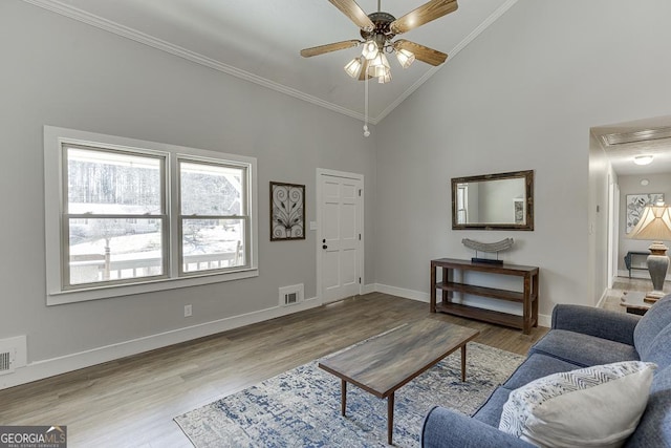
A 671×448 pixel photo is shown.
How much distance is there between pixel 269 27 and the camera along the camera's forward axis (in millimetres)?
3355

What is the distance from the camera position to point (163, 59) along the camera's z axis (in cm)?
322

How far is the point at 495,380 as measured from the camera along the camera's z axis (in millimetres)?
2518

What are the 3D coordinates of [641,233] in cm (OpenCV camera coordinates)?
(291, 9, 290)

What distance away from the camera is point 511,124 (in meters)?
4.05

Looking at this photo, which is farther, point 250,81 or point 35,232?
point 250,81

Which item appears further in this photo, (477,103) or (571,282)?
(477,103)

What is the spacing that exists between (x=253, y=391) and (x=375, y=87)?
14.3ft

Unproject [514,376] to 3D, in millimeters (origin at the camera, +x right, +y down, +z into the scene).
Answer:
(1012, 860, 1723)

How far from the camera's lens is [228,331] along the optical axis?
12.1 ft

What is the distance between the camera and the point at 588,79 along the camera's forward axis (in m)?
3.49

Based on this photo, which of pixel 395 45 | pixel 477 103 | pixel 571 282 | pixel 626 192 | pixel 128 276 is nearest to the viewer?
pixel 395 45

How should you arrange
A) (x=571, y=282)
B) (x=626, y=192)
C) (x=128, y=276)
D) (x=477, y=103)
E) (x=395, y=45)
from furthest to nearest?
(x=626, y=192)
(x=477, y=103)
(x=571, y=282)
(x=128, y=276)
(x=395, y=45)

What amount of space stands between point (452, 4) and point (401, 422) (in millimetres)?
2803

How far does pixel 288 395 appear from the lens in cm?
235

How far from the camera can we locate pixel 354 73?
107 inches

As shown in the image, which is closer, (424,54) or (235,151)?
(424,54)

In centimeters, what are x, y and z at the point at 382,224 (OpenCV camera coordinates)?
(86, 0, 563)

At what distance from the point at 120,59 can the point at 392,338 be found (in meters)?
3.60

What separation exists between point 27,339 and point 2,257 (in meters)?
0.71

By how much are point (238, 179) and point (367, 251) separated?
107 inches

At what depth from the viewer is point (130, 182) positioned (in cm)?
310

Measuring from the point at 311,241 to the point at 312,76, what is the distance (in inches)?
93.6
